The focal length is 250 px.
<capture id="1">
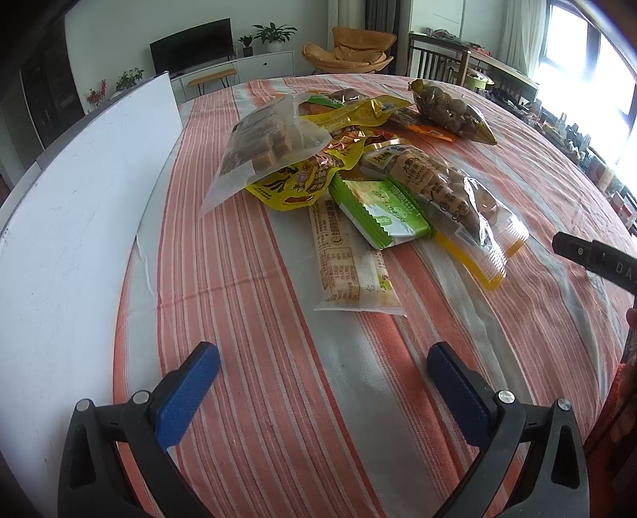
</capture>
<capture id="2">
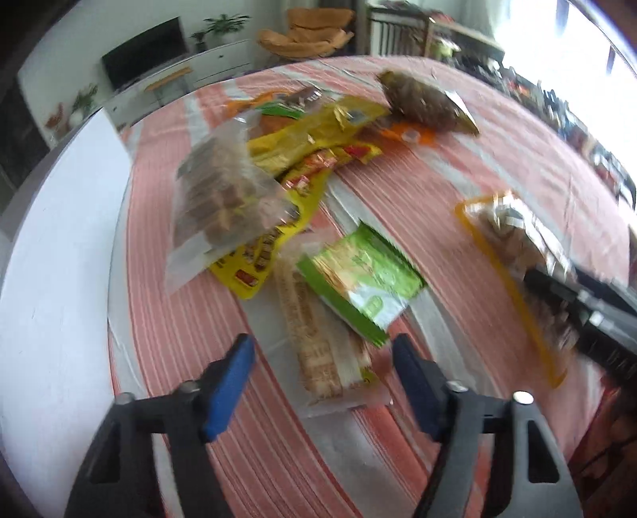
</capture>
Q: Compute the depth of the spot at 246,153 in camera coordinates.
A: approx. 6.0 inches
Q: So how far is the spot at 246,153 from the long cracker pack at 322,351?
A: approx. 5.4 inches
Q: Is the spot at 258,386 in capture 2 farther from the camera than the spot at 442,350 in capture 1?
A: yes
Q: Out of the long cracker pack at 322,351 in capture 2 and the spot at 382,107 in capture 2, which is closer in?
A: the long cracker pack at 322,351 in capture 2
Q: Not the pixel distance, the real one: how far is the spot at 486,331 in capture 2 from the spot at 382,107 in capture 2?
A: approx. 8.0 inches
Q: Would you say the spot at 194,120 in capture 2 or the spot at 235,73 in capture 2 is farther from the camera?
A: the spot at 235,73 in capture 2
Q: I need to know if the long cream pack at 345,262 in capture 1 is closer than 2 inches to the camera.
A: no
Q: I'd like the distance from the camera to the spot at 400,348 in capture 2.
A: approx. 4.1 inches
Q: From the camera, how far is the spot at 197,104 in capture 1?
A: approx. 13.8 inches
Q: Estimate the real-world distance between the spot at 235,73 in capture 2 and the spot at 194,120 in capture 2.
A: approx. 90.1 inches
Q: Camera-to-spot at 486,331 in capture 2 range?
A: approx. 5.2 inches
